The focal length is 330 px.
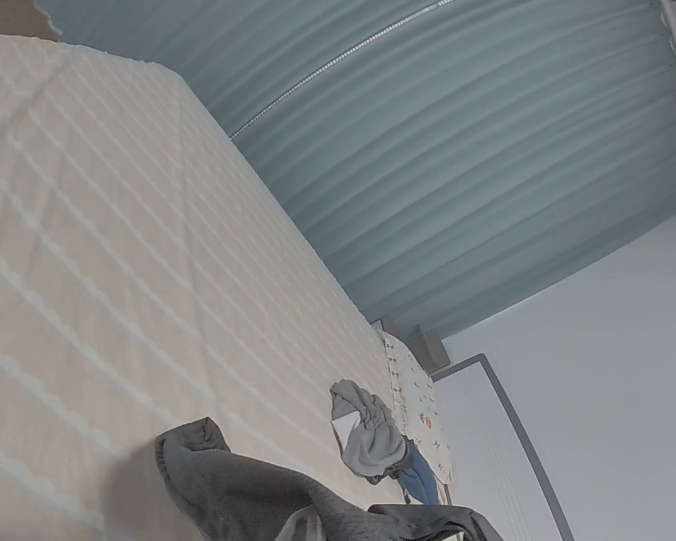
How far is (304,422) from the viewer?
1.991 ft

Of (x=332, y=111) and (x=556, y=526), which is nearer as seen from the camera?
(x=556, y=526)

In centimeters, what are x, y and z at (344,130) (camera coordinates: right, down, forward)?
(3.2, -67.1, 154.8)

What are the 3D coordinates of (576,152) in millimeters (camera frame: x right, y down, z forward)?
(1303, -711, 1577)

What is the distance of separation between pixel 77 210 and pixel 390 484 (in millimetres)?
966

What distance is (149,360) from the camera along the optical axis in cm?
37.0

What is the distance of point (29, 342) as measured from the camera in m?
0.240

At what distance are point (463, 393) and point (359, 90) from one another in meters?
1.597

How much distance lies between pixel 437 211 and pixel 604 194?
3.569 ft

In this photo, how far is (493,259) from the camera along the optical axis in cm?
184.8

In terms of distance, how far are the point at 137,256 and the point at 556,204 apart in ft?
6.659

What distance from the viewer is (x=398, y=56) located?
4.625 ft

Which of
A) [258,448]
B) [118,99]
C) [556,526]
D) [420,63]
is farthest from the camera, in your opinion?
[420,63]

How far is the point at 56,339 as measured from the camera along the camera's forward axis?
0.270 m

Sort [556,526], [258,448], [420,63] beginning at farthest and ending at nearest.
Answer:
[420,63] → [556,526] → [258,448]

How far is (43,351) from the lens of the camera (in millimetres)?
249

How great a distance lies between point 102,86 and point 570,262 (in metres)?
2.387

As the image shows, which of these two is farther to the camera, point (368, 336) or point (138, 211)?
point (368, 336)

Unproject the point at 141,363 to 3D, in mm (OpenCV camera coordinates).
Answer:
(-247, 107, 356)

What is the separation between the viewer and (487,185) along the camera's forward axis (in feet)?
5.470

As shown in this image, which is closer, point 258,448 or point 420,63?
point 258,448

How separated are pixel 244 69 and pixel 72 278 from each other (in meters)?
1.432

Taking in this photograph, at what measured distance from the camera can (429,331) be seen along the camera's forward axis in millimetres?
2071
